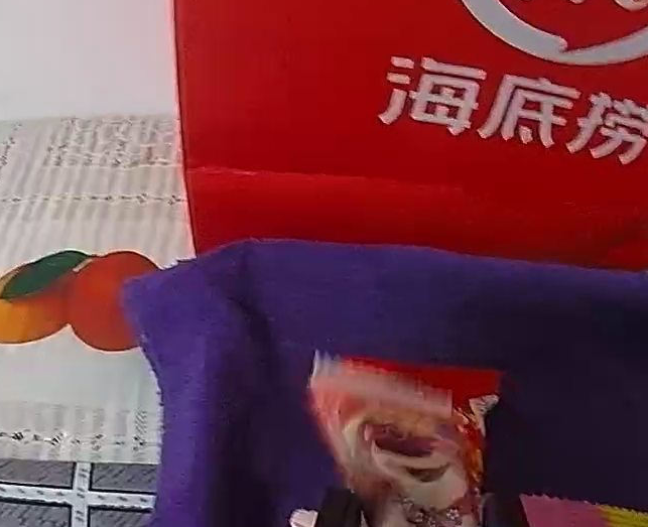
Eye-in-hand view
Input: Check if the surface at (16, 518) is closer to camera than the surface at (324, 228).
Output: yes
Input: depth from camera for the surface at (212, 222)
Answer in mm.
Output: 235 millimeters
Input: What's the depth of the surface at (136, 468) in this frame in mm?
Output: 192 millimeters
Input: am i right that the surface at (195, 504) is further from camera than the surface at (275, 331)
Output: no
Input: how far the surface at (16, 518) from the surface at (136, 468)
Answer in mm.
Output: 46 millimeters
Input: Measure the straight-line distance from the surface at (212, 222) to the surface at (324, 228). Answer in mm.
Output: 43 millimeters
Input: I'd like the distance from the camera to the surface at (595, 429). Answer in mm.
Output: 211 millimeters
